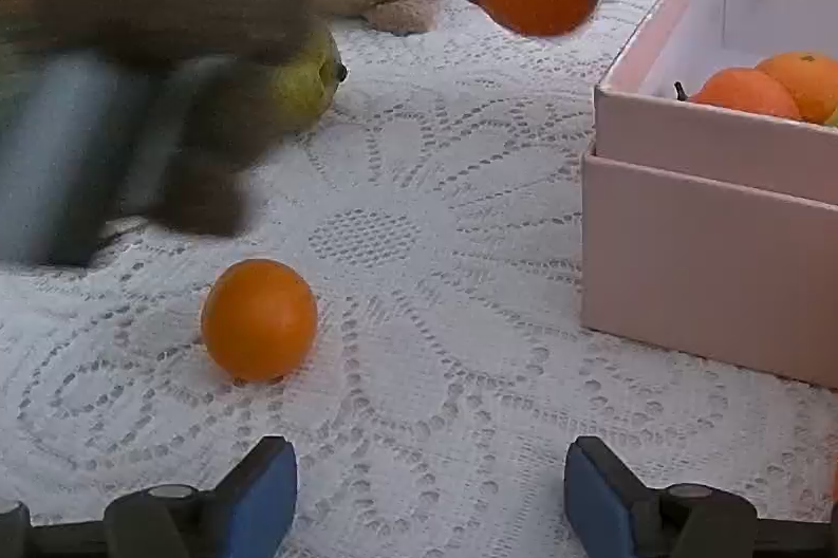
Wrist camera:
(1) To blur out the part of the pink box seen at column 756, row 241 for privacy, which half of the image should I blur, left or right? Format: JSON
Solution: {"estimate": "right"}
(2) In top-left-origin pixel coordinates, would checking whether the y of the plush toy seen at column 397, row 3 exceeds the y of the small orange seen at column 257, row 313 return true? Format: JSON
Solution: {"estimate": "no"}
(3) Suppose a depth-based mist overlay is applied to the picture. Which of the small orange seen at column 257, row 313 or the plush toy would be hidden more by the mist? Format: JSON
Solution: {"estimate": "the plush toy"}
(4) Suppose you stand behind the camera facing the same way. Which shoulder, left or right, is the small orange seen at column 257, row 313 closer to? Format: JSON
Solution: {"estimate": "left"}
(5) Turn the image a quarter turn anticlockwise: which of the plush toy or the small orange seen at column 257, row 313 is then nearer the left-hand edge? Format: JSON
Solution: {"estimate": "the plush toy"}
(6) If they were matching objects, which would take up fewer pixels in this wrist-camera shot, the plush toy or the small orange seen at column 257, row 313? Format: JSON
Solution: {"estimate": "the plush toy"}
